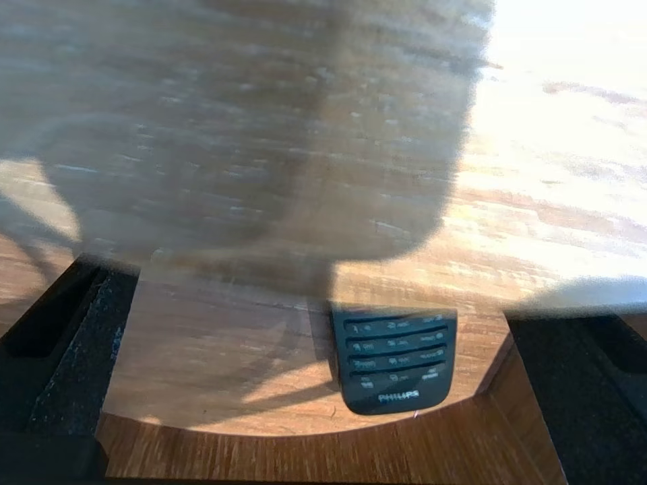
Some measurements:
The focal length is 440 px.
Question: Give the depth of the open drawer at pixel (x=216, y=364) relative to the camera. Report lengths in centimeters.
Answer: Estimated at 19.2 cm.

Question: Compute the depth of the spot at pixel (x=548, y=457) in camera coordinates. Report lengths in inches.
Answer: The depth is 7.0 in.

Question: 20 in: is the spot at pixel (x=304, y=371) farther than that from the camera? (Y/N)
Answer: N

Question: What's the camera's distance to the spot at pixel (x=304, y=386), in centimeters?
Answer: It's 20.3 cm away.

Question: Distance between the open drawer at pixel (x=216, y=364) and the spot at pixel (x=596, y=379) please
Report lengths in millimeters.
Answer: About 148 mm, straight-line.

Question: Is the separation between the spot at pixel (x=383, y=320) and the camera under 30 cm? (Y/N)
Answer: Y

